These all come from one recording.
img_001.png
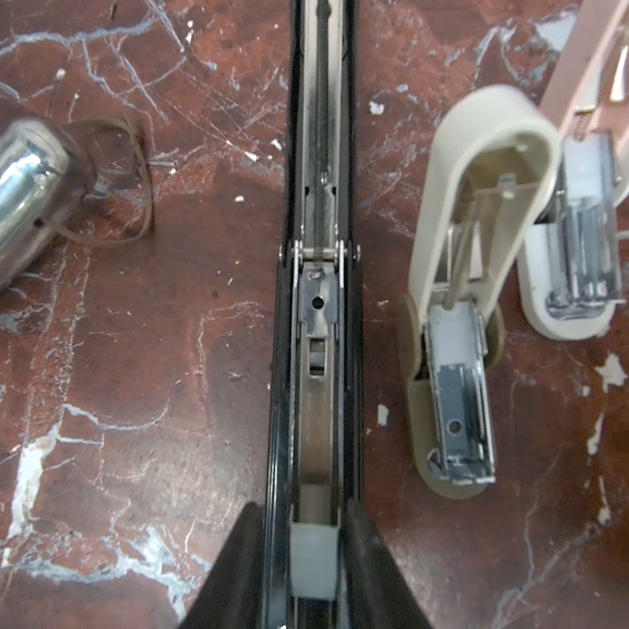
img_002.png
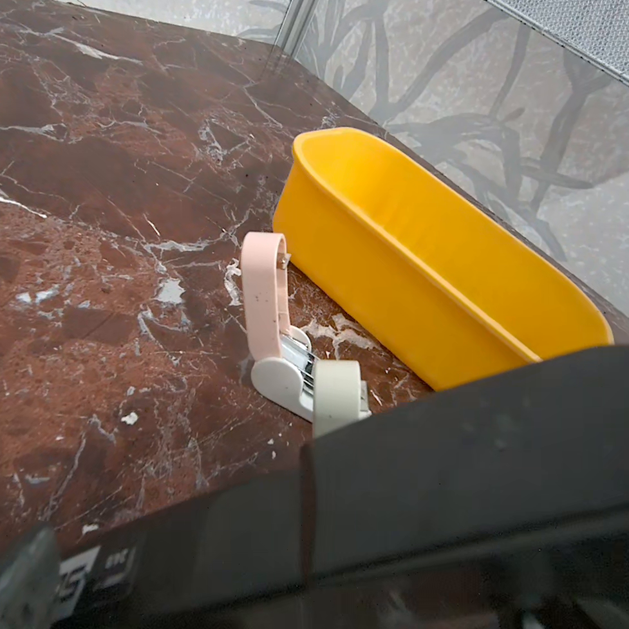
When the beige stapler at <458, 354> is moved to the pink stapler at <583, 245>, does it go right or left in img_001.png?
right
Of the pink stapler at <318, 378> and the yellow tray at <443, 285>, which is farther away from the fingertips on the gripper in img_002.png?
the yellow tray
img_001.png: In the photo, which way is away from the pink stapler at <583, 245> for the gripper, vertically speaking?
down
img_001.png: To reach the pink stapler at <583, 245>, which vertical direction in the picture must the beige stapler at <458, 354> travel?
up
